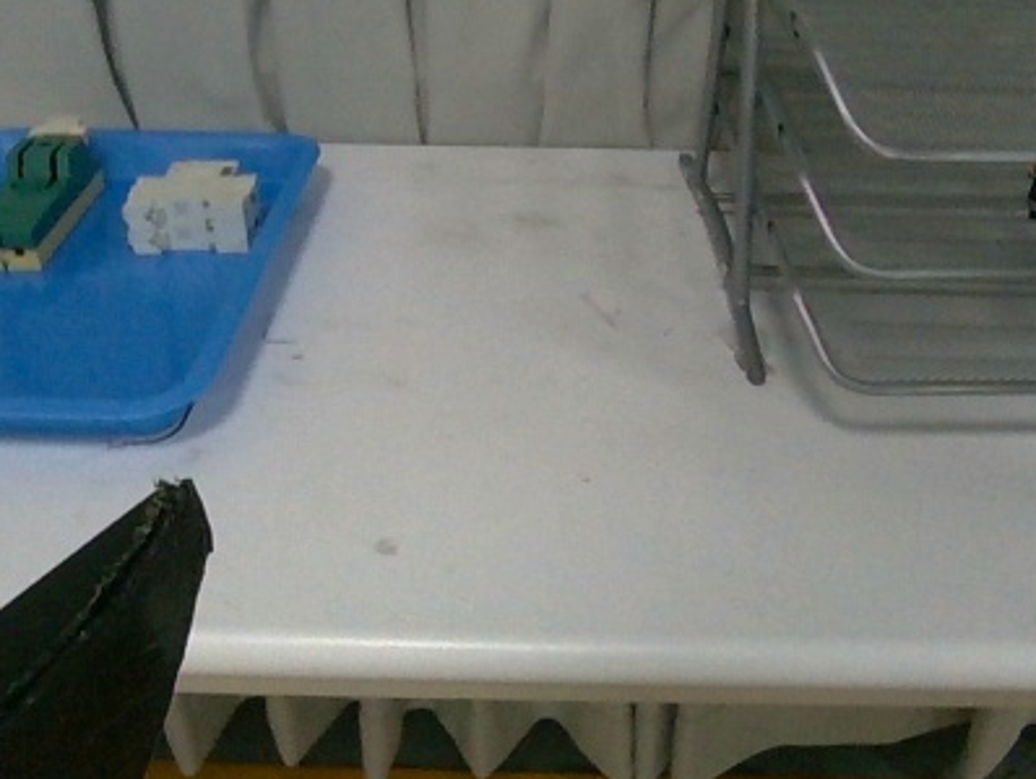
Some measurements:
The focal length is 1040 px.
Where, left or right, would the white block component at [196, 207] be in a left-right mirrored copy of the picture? right
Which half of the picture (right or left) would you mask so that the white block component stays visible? right
